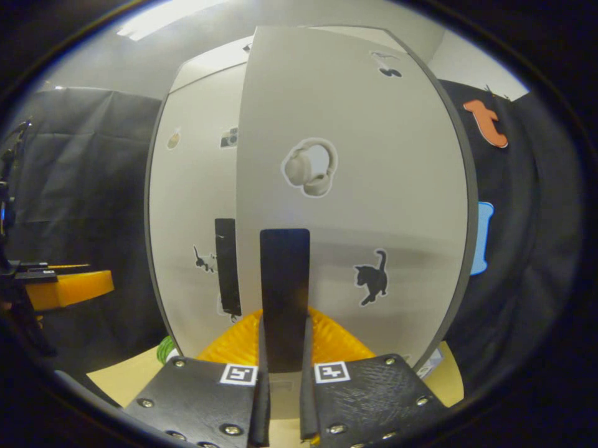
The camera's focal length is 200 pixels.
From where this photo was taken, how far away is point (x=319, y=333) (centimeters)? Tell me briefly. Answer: Depth: 10.4 cm.
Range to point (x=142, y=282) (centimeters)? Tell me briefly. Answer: Point (x=142, y=282) sits about 51.6 cm away.
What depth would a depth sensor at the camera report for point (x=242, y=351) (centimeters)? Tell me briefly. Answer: Close to 8.1 cm.
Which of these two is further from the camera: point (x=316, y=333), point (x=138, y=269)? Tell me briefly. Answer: My answer is point (x=138, y=269).
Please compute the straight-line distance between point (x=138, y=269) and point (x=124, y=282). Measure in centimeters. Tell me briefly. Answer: roughly 7.7 cm
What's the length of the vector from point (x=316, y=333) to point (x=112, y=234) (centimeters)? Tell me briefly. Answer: I'd say 69.5 cm.
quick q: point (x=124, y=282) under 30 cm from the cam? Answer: No
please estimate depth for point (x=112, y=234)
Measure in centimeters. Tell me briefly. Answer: It's roughly 43.3 cm from the lens.
